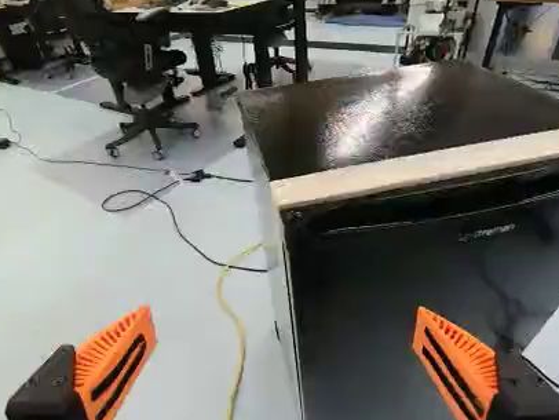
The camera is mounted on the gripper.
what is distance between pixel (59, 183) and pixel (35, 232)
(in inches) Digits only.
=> 19.4
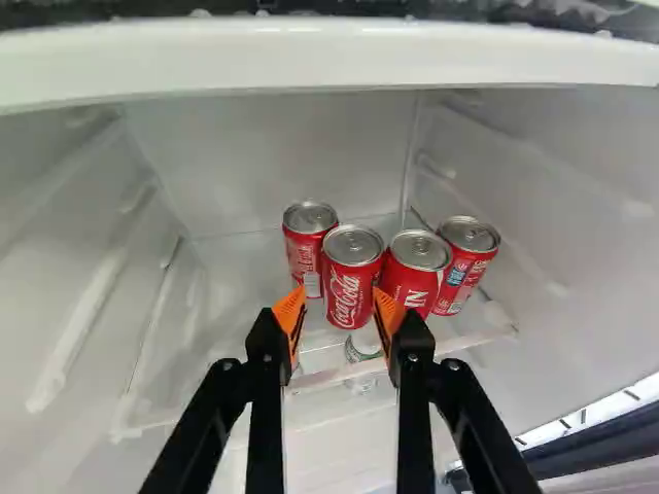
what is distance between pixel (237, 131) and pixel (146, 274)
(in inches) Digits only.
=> 8.1
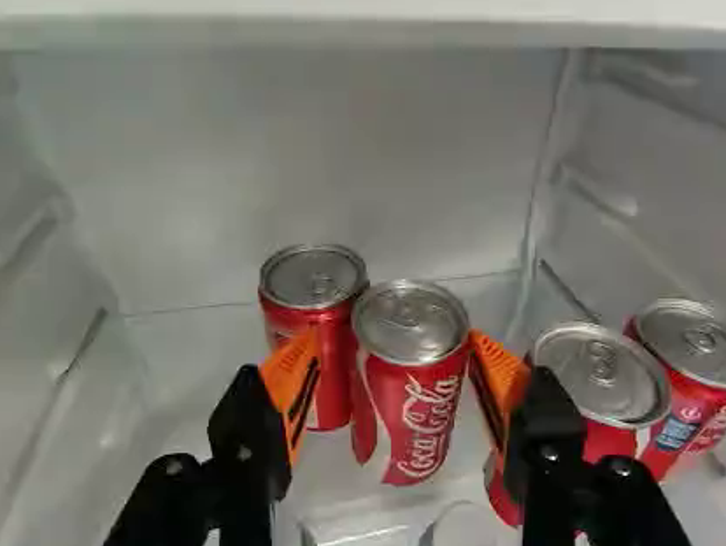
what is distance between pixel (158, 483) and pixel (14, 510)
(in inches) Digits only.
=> 7.1
